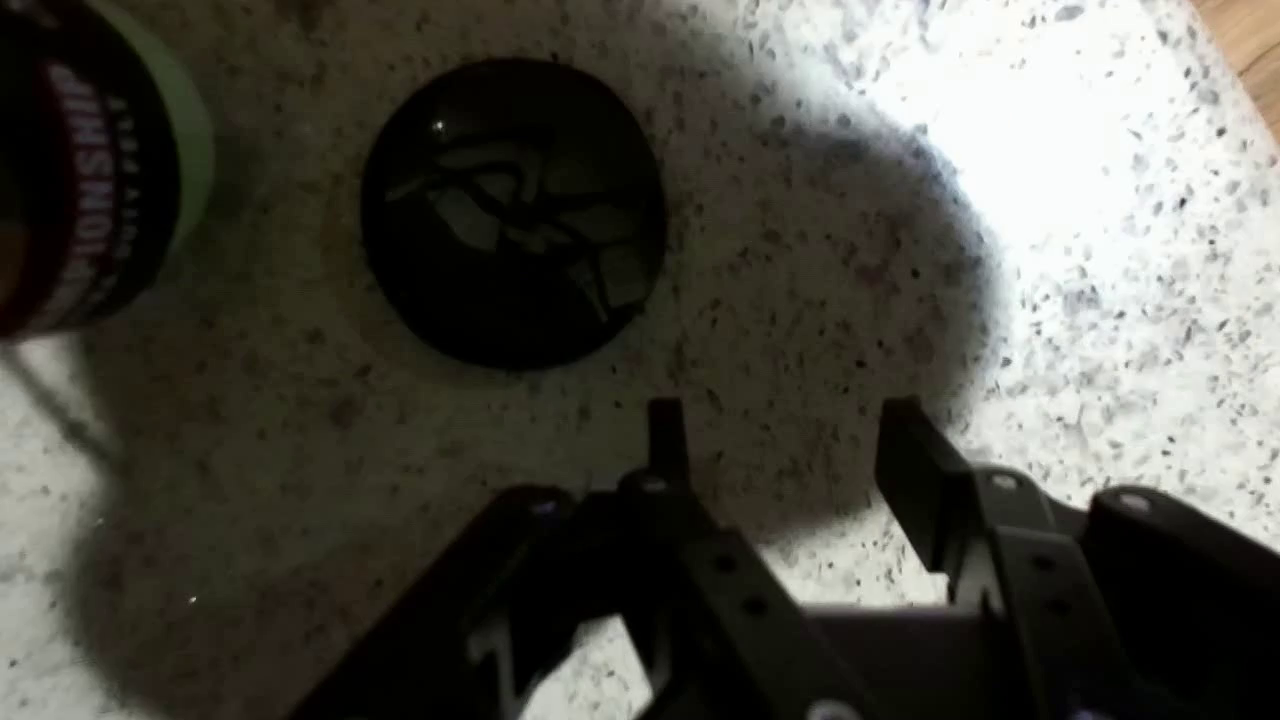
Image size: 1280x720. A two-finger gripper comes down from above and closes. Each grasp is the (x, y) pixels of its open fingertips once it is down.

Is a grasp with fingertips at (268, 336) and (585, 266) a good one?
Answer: No

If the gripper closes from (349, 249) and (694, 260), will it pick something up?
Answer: Yes

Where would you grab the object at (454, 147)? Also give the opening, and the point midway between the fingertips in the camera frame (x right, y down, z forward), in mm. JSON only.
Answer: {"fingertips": [[465, 37], [567, 386]], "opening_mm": 90, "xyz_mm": [-32, -36, 187]}

